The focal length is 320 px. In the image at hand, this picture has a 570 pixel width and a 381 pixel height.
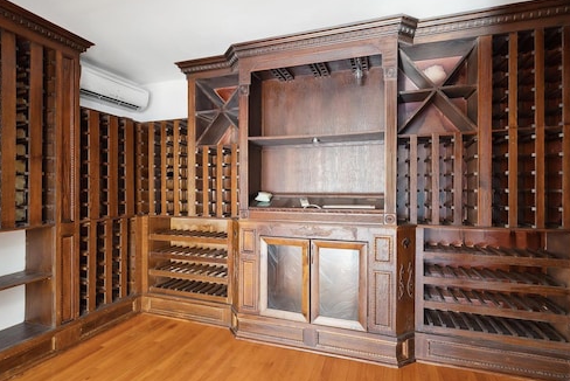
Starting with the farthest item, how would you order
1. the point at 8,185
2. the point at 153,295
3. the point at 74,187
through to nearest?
the point at 153,295
the point at 74,187
the point at 8,185

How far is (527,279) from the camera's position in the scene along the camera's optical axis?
7.83 feet

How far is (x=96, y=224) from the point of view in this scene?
2.84 meters

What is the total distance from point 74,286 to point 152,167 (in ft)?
4.27

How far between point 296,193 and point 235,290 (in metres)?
1.05

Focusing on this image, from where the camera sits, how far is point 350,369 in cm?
231

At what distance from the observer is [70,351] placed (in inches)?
97.3

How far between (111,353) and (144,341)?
0.85 feet

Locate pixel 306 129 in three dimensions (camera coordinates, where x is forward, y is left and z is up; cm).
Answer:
(301, -20, 58)

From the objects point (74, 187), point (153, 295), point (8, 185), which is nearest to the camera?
point (8, 185)

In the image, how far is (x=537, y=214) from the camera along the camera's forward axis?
227 cm

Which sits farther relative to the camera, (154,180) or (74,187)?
(154,180)

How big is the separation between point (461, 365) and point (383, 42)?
2418 mm

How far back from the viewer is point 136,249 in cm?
325

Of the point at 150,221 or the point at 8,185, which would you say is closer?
the point at 8,185

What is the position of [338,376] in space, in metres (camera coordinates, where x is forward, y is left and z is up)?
(2.23, -0.36, -1.29)

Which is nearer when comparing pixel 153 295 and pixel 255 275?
pixel 255 275

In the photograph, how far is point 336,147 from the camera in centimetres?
294

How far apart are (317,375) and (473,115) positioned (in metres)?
2.26

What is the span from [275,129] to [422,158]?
1338 mm

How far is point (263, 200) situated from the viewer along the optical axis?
9.52ft

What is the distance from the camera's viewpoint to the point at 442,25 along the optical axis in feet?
7.75

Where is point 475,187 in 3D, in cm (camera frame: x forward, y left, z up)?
(244, -143, 2)
